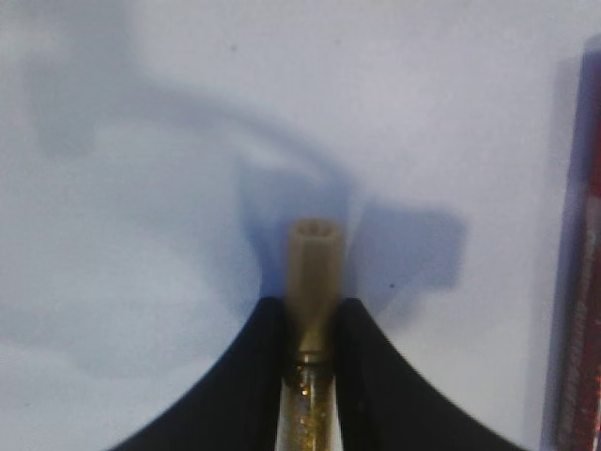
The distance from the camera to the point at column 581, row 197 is 4.5 in.
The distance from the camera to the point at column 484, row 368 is 5.3 in.
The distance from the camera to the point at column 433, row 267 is 4.7 in.
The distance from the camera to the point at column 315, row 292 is 4.2 in.
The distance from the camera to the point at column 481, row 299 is 4.9 in.
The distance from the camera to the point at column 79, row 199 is 4.1 in.
